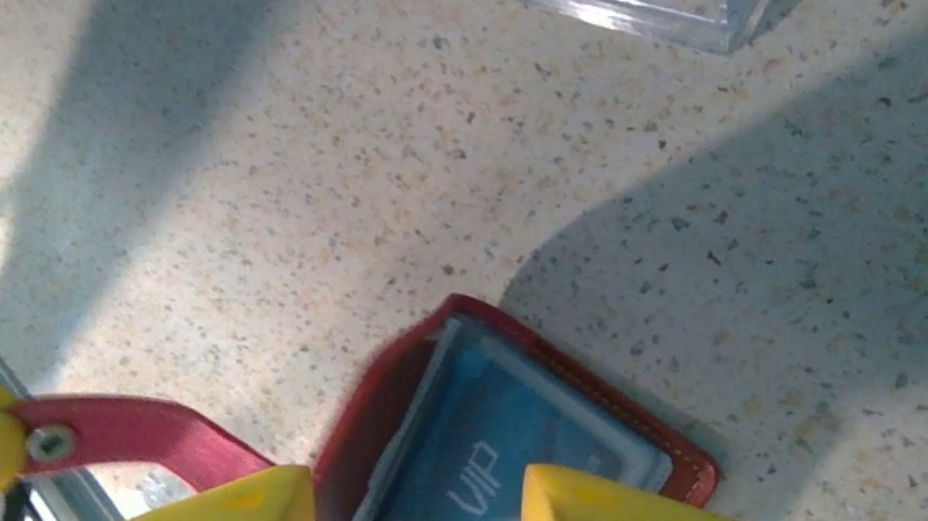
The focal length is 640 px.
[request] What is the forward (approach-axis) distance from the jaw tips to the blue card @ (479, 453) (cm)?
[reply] ~6.6 cm
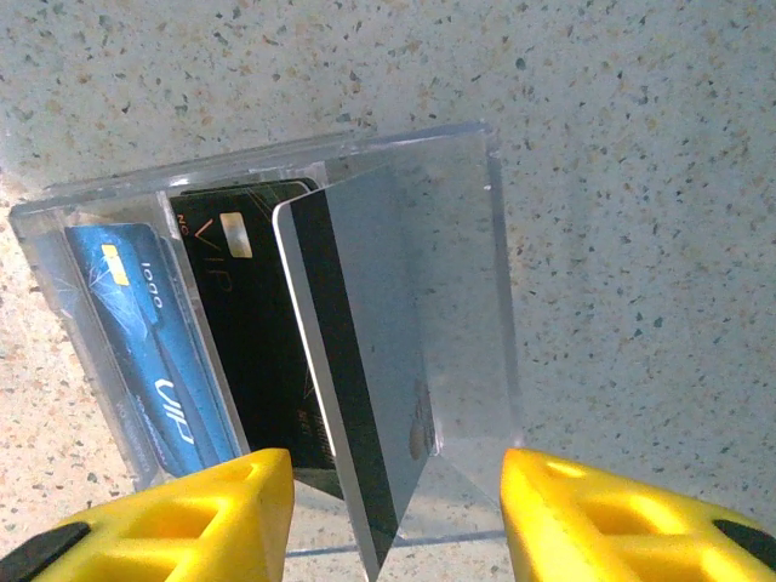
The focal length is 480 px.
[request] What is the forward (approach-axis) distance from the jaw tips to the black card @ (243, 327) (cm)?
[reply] ~3.8 cm
